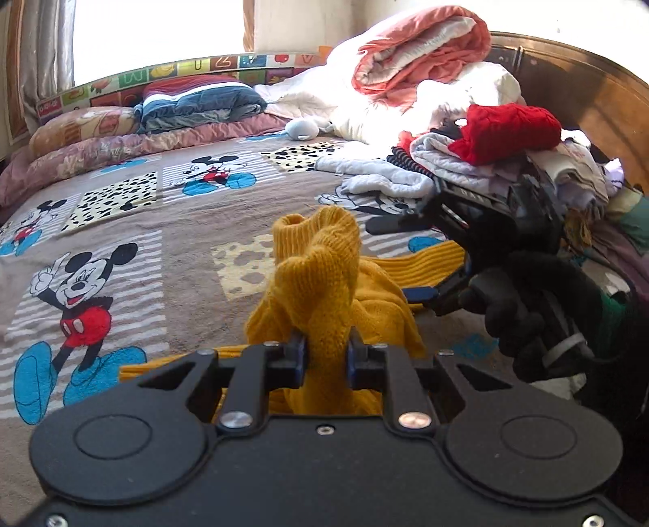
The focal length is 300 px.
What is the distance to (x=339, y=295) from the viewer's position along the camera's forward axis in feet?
0.435

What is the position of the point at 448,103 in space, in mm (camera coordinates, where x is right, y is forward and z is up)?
(313, 657, 406)

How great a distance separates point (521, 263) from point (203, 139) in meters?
1.212

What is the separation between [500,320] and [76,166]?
1.409m

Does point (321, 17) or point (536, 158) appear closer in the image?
point (536, 158)

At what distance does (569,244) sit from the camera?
0.446 m

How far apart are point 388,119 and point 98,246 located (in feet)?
2.877

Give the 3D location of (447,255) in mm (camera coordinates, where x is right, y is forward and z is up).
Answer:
(157, 370, 8)

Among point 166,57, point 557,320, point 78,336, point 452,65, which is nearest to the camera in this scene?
point 557,320

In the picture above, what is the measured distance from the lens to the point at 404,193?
0.603m

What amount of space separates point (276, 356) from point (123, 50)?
6.049 feet

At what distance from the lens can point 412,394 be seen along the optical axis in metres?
0.070

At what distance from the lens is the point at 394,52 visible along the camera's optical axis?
81.1 cm

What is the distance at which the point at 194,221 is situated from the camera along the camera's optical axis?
0.512m

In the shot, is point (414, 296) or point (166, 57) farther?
point (166, 57)

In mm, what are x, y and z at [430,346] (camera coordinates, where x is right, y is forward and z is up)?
(110, 296, -90)

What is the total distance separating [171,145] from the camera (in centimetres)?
103.5

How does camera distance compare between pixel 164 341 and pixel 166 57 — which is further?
pixel 166 57

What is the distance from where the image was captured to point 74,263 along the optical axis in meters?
0.402

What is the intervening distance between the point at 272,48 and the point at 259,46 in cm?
8.0

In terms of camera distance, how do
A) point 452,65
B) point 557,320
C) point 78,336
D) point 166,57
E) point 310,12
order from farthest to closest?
point 310,12
point 166,57
point 452,65
point 78,336
point 557,320

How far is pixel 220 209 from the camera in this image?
0.553 m

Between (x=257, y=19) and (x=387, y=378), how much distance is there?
1933 mm
